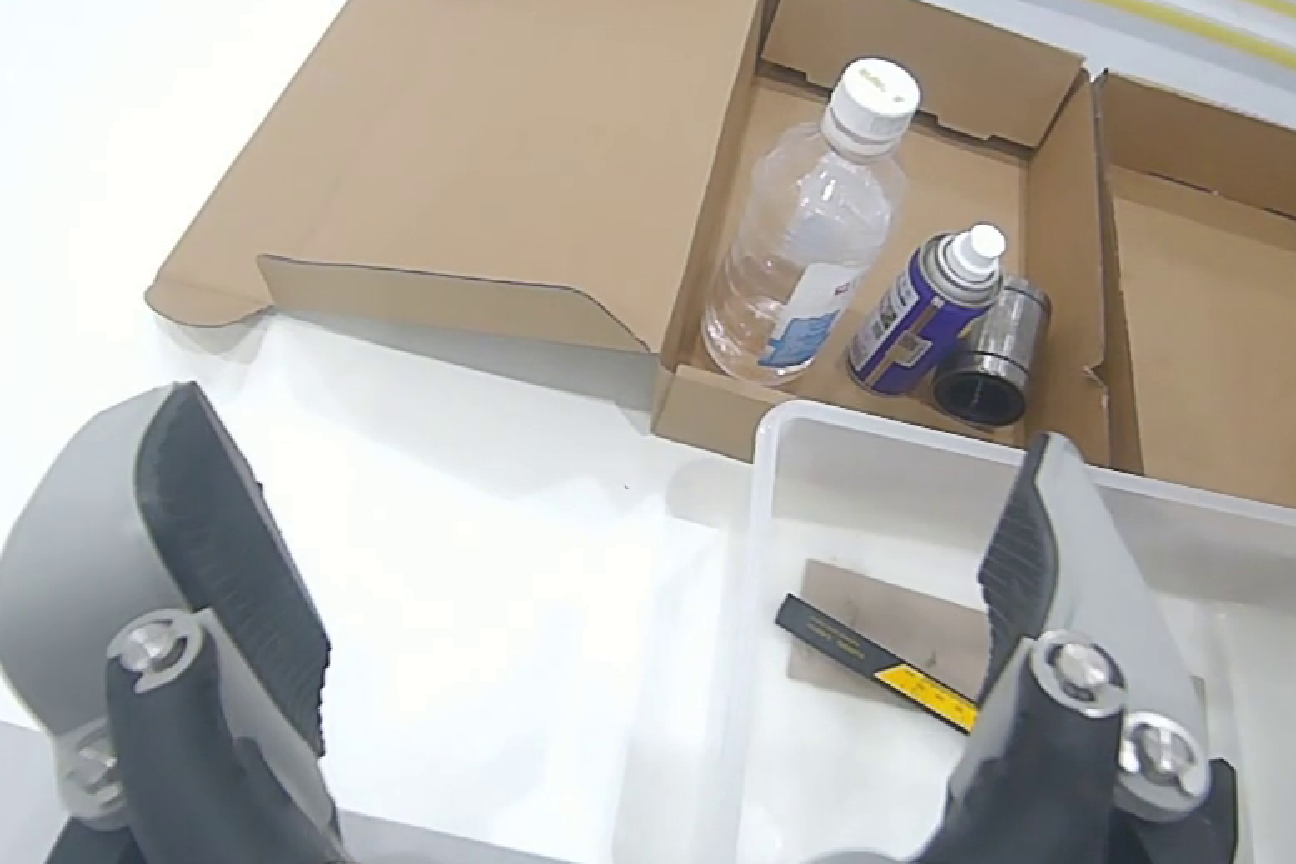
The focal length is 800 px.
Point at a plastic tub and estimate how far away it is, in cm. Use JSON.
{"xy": [1295, 615], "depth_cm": 38.0}
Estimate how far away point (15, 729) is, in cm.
31.6
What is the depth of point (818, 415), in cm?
32.1
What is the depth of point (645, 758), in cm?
34.5
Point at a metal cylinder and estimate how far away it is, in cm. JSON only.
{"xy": [983, 382], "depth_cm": 41.1}
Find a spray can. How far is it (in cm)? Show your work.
Pixel: (953, 272)
Opposite edges: (898, 278), (959, 332)
Span in pixels = sqrt((959 - 898)^2 + (332 - 278)^2) = 81 px
True span ≈ 3.9 cm
Depth = focal length * true span / span in pixels = 800 * 3.9 / 81 = 38.5 cm
